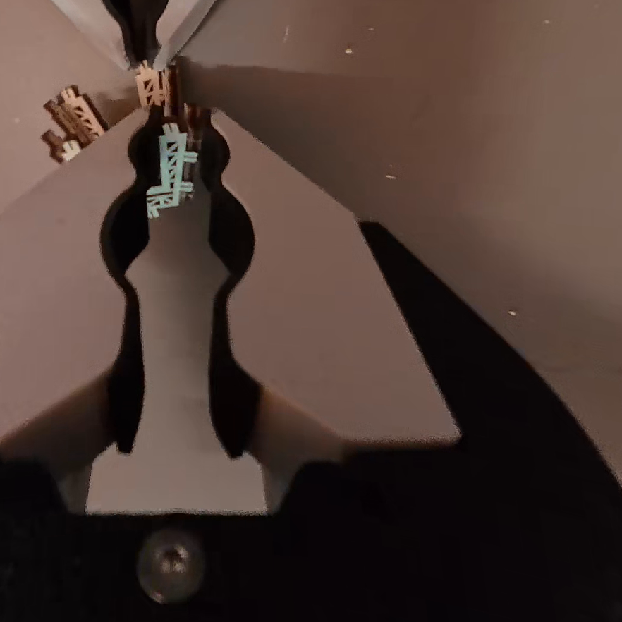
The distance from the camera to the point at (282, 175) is 11 cm.
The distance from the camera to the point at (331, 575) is 6 cm.
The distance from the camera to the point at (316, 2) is 14 cm.
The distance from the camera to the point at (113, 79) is 14 cm.
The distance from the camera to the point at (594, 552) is 7 cm.
